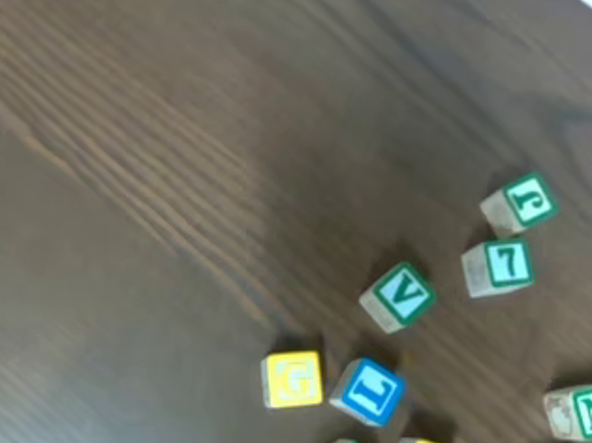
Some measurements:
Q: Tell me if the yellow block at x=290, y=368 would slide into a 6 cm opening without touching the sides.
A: Yes.
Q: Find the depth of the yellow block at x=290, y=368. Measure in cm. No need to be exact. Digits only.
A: 35
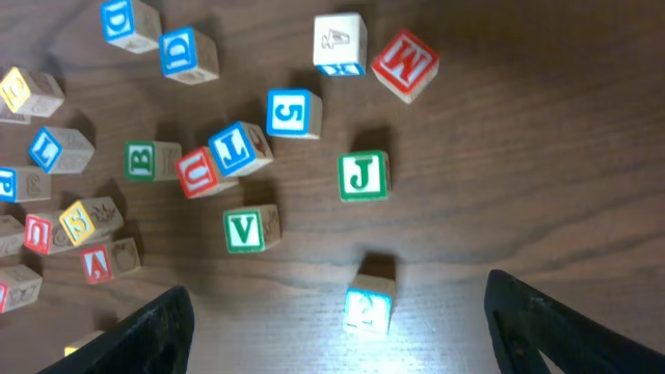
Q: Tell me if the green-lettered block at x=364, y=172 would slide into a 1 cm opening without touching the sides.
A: No.
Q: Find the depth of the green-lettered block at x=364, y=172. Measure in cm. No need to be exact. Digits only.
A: 21
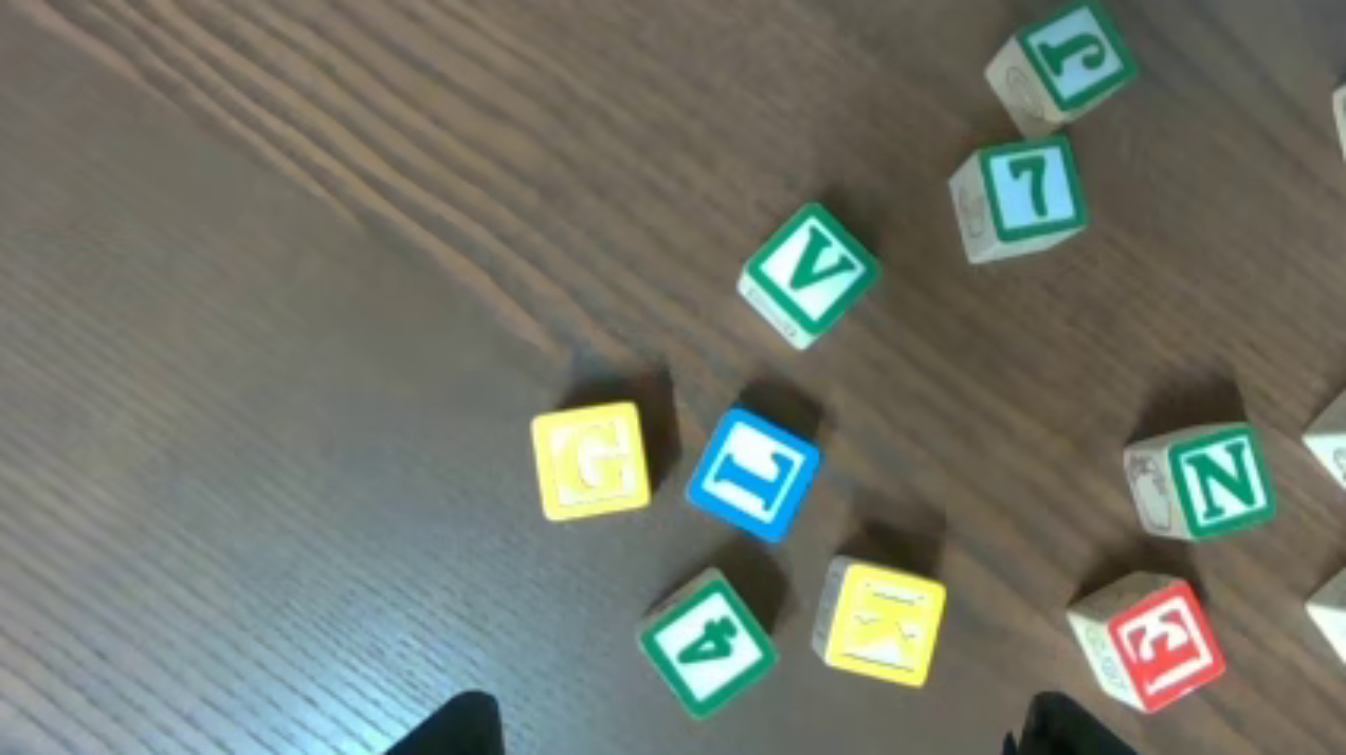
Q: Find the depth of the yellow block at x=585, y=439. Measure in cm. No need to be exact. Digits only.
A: 29
